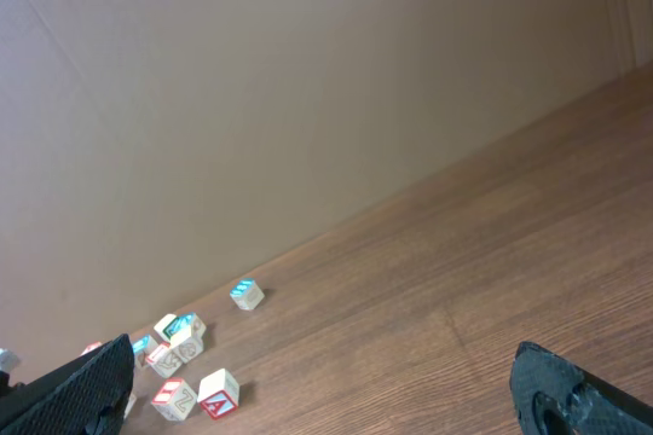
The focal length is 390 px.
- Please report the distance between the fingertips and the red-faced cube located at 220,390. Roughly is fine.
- 33 cm
